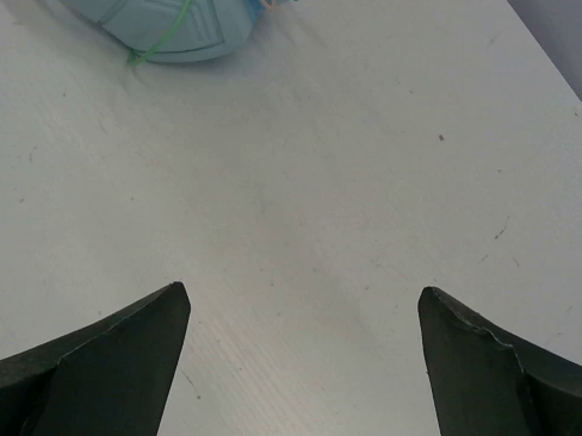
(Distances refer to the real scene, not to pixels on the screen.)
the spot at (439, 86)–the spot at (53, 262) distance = 15.5 inches.
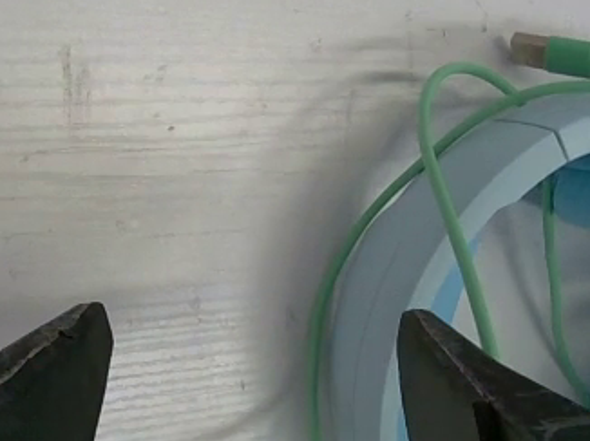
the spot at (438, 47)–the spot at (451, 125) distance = 1.1 inches.
